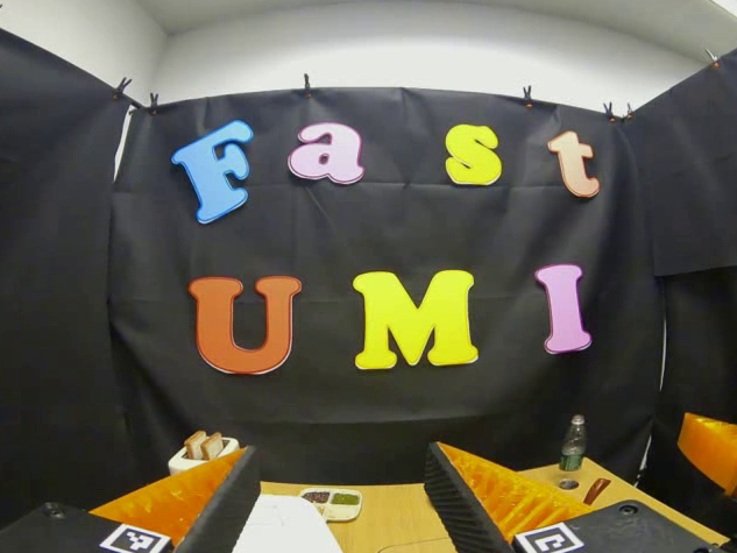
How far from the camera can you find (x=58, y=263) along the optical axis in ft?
2.32

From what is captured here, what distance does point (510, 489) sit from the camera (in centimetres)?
9.9

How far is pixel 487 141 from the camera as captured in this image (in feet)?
3.48

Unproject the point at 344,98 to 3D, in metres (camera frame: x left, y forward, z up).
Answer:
(0.074, 1.082, 0.660)

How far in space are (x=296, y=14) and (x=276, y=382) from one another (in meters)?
1.72

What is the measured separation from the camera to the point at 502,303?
98.8cm

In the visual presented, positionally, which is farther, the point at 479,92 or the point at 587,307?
the point at 479,92

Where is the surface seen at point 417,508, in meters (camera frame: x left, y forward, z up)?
(-0.110, 0.644, -0.558)

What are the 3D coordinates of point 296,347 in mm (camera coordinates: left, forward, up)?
(189, 945, -212)

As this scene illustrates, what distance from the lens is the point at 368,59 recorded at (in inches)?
47.74

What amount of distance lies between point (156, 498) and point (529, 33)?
197.1cm

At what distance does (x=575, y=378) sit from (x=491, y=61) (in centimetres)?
139.1

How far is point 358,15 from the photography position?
50.11 inches

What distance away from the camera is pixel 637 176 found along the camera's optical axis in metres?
0.98

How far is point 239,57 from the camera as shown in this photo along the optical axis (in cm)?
118.8

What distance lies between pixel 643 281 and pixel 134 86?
1870mm

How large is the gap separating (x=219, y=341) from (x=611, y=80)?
184.3 cm

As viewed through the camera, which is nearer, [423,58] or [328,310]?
[328,310]

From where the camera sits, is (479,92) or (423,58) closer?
(479,92)

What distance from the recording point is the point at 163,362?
891mm

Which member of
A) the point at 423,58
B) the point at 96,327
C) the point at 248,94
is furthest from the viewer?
the point at 423,58

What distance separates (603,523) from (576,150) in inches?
50.49

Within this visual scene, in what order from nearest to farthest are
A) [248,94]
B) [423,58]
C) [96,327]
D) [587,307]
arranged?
1. [96,327]
2. [587,307]
3. [248,94]
4. [423,58]
